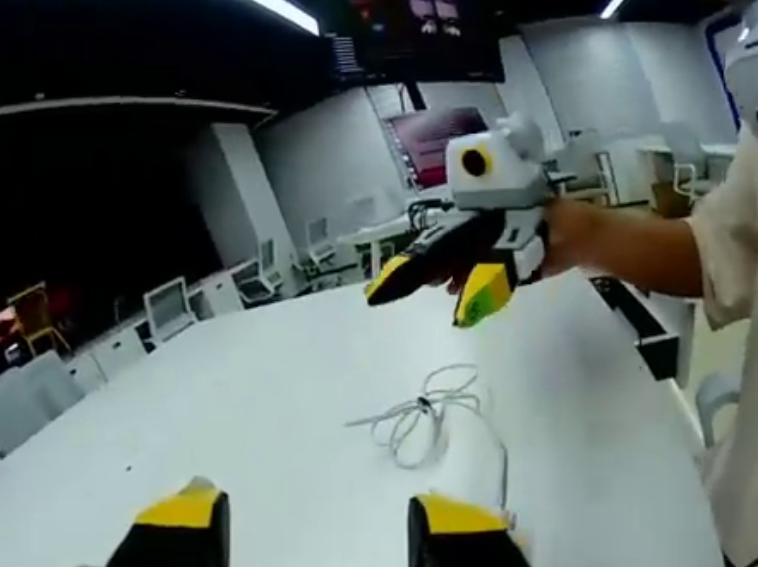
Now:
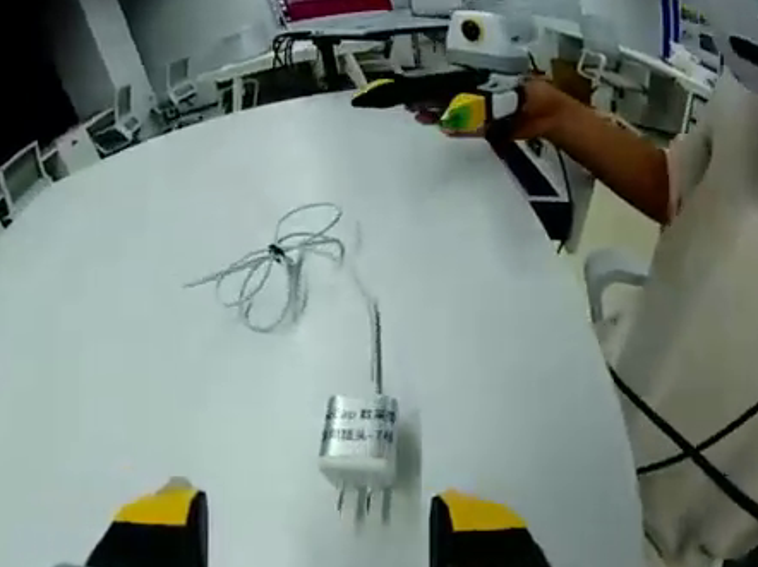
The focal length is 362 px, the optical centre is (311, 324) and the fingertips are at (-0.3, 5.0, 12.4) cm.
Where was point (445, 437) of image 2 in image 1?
[559, 554]
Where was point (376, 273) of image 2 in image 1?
[507, 424]
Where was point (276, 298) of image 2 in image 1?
[422, 442]
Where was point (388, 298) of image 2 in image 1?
[517, 445]
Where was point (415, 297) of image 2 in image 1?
[539, 441]
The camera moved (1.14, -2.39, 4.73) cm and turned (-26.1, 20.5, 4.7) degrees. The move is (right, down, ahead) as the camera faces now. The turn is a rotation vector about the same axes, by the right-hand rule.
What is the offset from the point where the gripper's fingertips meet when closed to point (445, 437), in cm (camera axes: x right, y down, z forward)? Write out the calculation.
Same point in image 1: (559, 554)
Lens distortion: too large to triangulate
Depth by eye ≈ 17.9 cm
Right of the camera ≈ 7.2 cm
Down from the camera ≈ 6.1 cm
From the fingertips = (right, down, depth) - fingertips = (7.2, 6.1, 17.9) - (-0.3, 5.0, 12.4) = (7.5, 1.1, 5.5) cm
Between the fingers? no
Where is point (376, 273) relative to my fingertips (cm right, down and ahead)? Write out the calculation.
Same point in image 1: (507, 424)
Lens distortion: too large to triangulate
Depth by eye ≈ 26.9 cm
Right of the camera = (x - centre x) · depth / focal length = (376 - 311) · 26.9 / 362 = 4.8 cm
Down from the camera = (y - centre y) · depth / focal length = (273 - 324) · 26.9 / 362 = -3.8 cm
From the fingertips = (right, down, depth) - fingertips = (4.8, -3.8, 26.9) - (-0.3, 5.0, 12.4) = (5.1, -8.8, 14.5) cm
Between the fingers? no
